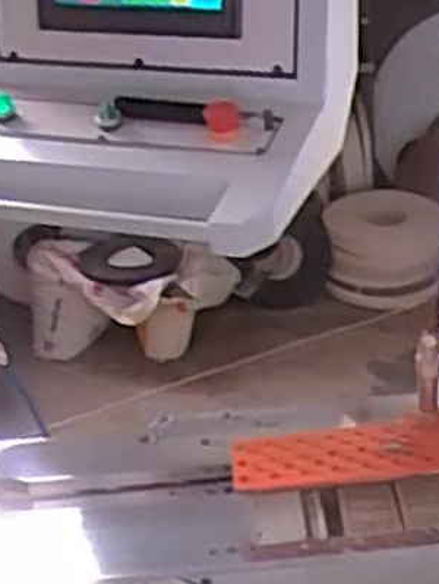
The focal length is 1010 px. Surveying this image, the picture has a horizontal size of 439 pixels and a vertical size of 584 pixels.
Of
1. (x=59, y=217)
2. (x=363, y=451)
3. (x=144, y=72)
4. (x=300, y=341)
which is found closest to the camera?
(x=363, y=451)

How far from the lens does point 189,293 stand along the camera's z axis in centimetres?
273.2

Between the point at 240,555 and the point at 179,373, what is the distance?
75.20 inches

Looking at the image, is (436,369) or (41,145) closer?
(436,369)

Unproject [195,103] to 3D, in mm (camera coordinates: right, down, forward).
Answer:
(-27, -213, 1149)

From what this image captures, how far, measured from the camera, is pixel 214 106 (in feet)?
3.659

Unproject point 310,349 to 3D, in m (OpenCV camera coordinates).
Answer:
(0.267, 0.166, 2.914)

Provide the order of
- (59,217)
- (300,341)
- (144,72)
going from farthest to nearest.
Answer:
(300,341)
(144,72)
(59,217)

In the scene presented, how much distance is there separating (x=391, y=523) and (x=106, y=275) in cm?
186.0

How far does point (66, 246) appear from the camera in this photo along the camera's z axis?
2.869 m

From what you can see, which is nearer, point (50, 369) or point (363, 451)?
point (363, 451)

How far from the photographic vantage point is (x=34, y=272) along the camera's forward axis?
2.902 meters

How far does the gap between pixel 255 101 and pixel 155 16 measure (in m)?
0.151

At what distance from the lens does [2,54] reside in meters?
1.255

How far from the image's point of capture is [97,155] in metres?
1.141

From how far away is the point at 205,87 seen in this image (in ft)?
3.861

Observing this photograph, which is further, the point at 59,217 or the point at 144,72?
the point at 144,72

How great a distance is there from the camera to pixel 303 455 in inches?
37.91

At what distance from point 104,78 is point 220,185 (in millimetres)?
267

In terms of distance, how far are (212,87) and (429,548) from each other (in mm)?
575

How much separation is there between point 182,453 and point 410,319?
184.9 cm

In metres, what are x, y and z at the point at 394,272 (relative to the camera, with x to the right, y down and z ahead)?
(0.515, -0.056, 2.944)

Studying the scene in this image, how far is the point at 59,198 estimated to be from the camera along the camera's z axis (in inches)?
44.28
